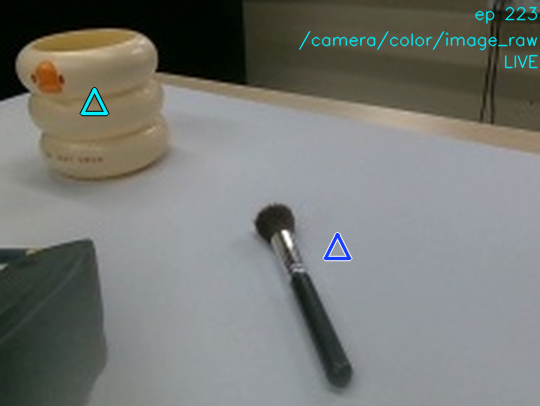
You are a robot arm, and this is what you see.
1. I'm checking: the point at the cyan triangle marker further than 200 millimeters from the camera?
Yes.
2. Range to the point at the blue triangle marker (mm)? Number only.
341
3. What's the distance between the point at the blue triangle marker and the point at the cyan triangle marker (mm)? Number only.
213
